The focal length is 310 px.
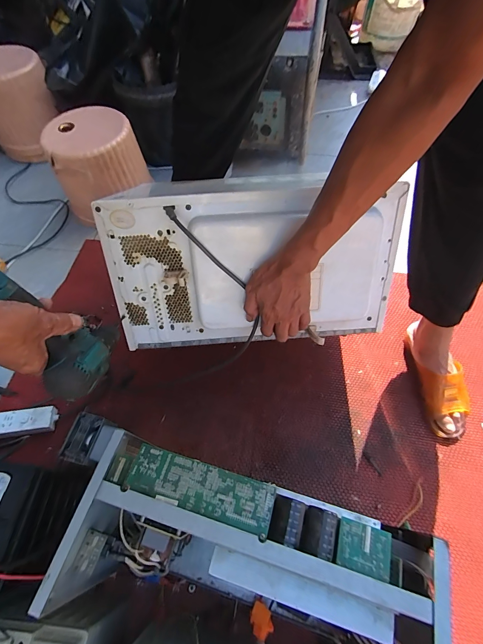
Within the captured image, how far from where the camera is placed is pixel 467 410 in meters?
0.702

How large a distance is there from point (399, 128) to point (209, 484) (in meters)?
0.449

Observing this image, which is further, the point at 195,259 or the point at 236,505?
the point at 195,259

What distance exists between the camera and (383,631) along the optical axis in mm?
311

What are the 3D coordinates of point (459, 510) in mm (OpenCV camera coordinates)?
(442, 382, 622)

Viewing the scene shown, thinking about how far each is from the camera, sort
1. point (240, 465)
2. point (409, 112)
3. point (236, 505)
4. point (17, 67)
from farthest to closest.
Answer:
point (17, 67)
point (240, 465)
point (236, 505)
point (409, 112)

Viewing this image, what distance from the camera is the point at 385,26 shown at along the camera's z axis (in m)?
1.523

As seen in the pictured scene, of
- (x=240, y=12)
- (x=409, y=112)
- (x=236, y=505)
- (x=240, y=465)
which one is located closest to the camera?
(x=409, y=112)

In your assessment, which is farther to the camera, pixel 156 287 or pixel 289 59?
pixel 289 59

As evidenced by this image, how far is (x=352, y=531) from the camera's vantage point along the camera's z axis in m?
0.354

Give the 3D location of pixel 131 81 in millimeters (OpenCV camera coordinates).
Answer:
(-373, -817, 1041)

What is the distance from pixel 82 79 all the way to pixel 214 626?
4.895 ft

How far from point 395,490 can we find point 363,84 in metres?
1.650

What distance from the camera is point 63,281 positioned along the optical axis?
0.916 m

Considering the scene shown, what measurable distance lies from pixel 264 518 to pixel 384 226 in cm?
47.5

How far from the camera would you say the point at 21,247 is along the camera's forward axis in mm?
982

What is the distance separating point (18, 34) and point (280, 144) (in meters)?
1.554

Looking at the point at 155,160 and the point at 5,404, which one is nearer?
the point at 5,404

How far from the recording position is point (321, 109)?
53.68 inches

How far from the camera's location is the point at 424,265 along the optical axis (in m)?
0.614

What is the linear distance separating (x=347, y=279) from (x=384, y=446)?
40.7 centimetres

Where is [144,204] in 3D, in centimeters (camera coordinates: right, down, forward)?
(-15.4, -18.6, 48.7)

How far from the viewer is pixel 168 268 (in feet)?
1.759
